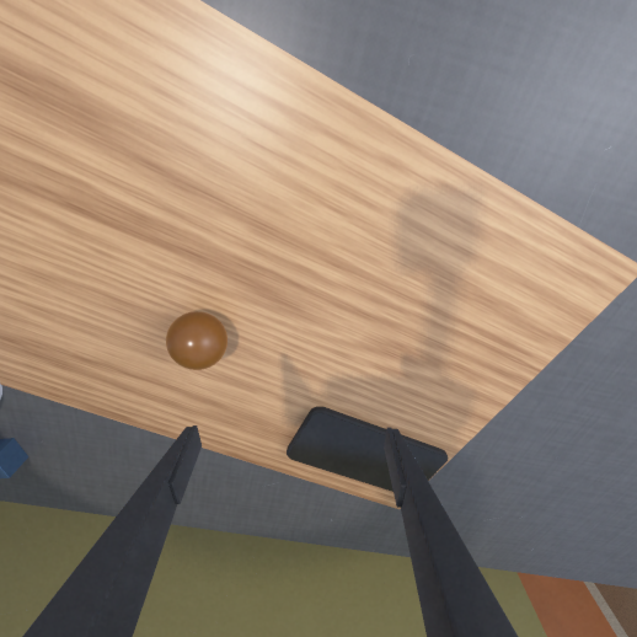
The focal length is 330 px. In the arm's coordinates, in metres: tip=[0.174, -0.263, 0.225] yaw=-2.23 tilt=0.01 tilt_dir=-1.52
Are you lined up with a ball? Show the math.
Ball: pixel (197, 341)
Going straight down, the gripper lands at: (301, 305)
Gap right in the picture ≈ -0.069 m
Gap up in the picture ≈ -0.008 m
Picture right, in the arm's axes = (cos(yaw), sin(yaw)) = (cos(-2.23), sin(-2.23)) = (-0.612, -0.790)
Picture up, in the arm's axes = (-sin(yaw), cos(yaw)) = (0.790, -0.612)
Move = gap right * picture right + gap up * picture up = -0.069 * (-0.612, -0.790) + (-0.008) * (0.790, -0.612) = (0.036, 0.059) m
New position = tip + move = (0.174, -0.263) + (0.036, 0.059) = (0.210, -0.204) m
Distance to move = sqrt(0.036^2 + 0.059^2) = 0.069 m
Lined up (within 0.02 m)? 0.069 >= 0.02, so no
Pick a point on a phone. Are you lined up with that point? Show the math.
Phone: pixel (354, 448)
Going straight down, the gripper lands at: (301, 305)
Gap right in the picture ≈ 0.049 m
Gap up in the picture ≈ -0.147 m
Picture right, in the arm's axes = (cos(yaw), sin(yaw)) = (cos(-2.23), sin(-2.23)) = (-0.612, -0.790)
Picture up, in the arm's axes = (-sin(yaw), cos(yaw)) = (0.790, -0.612)
Move = gap right * picture right + gap up * picture up = 0.049 * (-0.612, -0.790) + (-0.147) * (0.790, -0.612) = (-0.146, 0.051) m
New position = tip + move = (0.174, -0.263) + (-0.146, 0.051) = (0.028, -0.212) m
Distance to move = sqrt((-0.146)^2 + 0.051^2) = 0.155 m
Lined up (within 0.02 m)? 0.155 >= 0.02, so no
